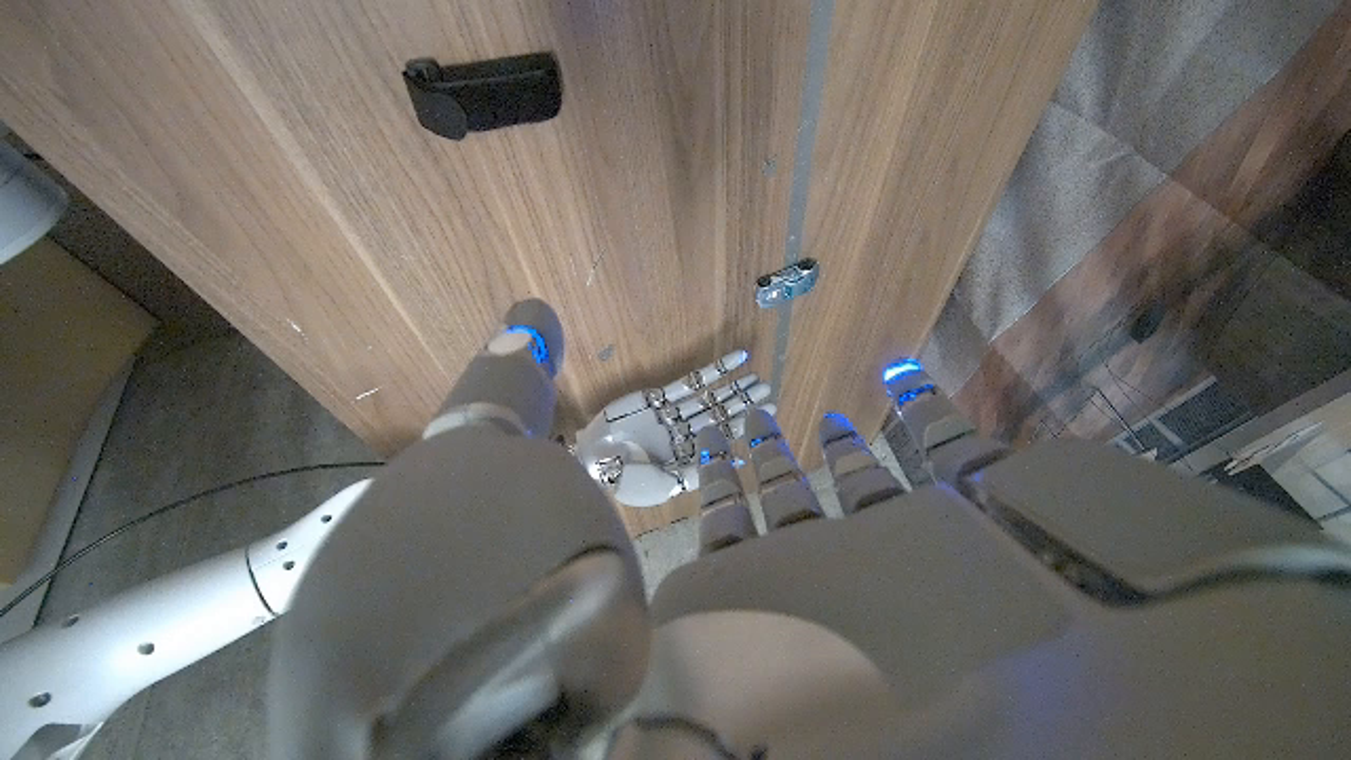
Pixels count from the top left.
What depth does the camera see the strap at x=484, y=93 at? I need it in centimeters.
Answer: 27.0
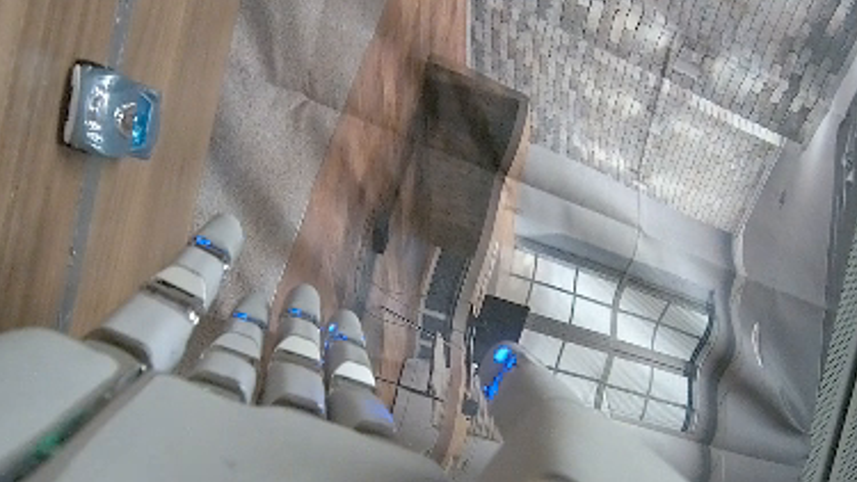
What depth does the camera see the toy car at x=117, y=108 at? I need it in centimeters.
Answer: 20.0
